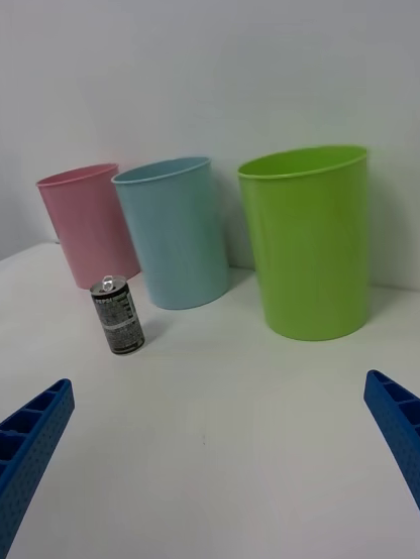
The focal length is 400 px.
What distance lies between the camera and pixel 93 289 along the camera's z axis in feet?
1.820

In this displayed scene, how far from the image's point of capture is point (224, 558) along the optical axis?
29.9 cm

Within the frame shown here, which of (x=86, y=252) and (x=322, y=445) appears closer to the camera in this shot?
(x=322, y=445)

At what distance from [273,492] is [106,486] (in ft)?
0.518

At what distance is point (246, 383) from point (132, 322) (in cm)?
19.0

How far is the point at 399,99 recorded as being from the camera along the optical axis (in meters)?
0.481

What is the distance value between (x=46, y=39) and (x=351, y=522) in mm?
952

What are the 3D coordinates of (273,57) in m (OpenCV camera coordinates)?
(0.089, -0.314, 0.550)

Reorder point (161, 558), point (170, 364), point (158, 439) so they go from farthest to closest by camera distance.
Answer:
point (170, 364) → point (158, 439) → point (161, 558)

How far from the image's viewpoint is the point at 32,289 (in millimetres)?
879

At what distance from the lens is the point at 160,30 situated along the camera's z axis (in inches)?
25.11

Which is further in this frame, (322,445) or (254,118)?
(254,118)

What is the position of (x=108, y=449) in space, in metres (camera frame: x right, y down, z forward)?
(-0.107, 0.179, 0.419)

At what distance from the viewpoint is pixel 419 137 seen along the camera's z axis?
0.488 m

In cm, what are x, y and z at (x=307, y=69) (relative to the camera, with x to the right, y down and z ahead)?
(13.2, -28.6, 53.0)

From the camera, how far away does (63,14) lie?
74.8 cm

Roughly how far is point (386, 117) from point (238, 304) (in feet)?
1.113

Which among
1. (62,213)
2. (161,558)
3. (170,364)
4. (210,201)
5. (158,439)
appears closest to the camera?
(161,558)

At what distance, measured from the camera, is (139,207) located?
0.596 metres

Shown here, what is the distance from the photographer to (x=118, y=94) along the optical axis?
2.473 ft

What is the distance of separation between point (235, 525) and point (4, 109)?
3.556 feet

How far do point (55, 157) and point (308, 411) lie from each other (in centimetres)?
85.6

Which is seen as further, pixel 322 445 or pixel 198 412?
pixel 198 412
